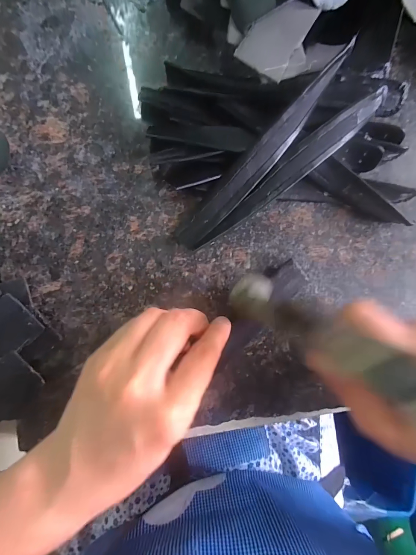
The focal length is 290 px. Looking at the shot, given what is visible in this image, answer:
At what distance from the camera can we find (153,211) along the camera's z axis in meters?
0.22

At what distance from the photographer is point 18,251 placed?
8.23 inches

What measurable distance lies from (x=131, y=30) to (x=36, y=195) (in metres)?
0.14

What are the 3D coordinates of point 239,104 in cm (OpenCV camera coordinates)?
(2.4, -13.0, 21.5)

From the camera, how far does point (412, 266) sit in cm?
25.1

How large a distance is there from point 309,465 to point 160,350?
299 mm

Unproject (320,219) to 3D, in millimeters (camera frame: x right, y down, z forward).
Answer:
(93, -49, 239)

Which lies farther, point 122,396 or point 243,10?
point 243,10

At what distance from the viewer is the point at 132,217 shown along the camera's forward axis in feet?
0.72

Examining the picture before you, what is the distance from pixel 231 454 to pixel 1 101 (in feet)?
1.27

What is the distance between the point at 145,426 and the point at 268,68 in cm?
23.1

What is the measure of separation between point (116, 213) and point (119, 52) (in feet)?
0.39

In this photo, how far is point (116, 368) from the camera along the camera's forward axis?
16.3 cm

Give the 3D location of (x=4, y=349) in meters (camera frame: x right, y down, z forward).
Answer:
(-0.144, 0.051, 0.201)

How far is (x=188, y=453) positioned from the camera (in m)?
0.32

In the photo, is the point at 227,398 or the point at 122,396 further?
the point at 227,398

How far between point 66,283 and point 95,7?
8.03 inches

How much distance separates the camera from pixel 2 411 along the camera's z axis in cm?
20.7

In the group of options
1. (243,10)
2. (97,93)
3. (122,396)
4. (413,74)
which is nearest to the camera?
(122,396)

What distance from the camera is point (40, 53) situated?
205 millimetres

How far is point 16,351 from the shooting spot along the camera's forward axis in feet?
0.67

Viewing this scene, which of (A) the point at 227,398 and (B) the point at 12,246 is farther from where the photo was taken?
(A) the point at 227,398

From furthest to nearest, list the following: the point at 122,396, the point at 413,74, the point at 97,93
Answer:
the point at 413,74 > the point at 97,93 > the point at 122,396
